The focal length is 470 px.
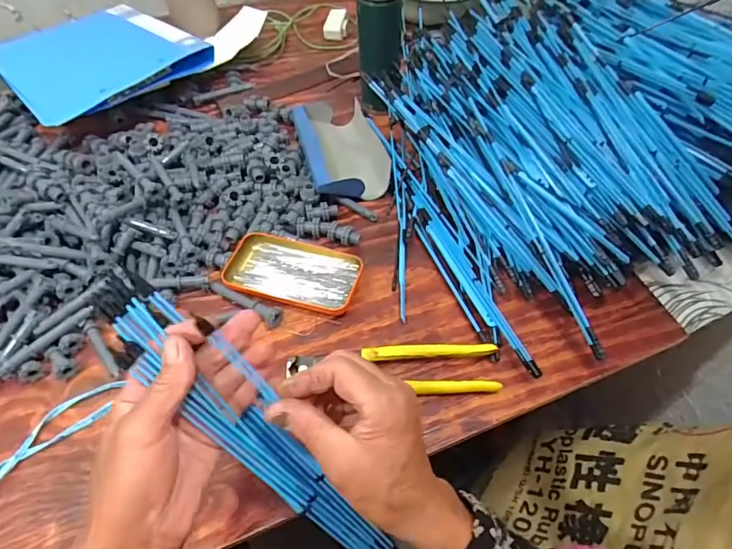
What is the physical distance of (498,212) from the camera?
523mm

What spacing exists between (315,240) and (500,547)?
39.0cm

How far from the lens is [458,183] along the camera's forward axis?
0.547 m

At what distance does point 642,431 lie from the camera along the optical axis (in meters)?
0.698

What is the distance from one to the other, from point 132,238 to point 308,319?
0.218 meters

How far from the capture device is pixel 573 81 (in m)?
0.527

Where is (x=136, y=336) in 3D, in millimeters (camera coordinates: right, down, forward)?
(-146, 40, 312)

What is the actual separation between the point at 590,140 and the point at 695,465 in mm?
443

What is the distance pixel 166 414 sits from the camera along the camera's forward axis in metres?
0.292

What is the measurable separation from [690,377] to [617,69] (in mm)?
599

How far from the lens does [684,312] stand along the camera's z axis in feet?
1.748

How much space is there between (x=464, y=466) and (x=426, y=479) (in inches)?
36.29

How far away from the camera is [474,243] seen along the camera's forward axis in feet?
1.753

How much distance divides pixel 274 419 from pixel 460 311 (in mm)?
268

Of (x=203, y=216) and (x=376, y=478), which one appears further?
(x=203, y=216)

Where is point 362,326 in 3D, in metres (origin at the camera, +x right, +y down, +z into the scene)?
(-0.002, 0.056, 0.507)

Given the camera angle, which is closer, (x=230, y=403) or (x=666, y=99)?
(x=230, y=403)

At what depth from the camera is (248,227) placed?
1.907 ft

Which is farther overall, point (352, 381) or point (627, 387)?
point (627, 387)

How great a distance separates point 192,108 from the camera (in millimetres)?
757

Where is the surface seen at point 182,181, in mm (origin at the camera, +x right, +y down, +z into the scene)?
(-228, -116, 608)

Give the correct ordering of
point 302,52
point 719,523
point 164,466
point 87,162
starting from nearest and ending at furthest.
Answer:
point 164,466
point 719,523
point 87,162
point 302,52

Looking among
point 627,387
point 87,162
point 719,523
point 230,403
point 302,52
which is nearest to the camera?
point 230,403
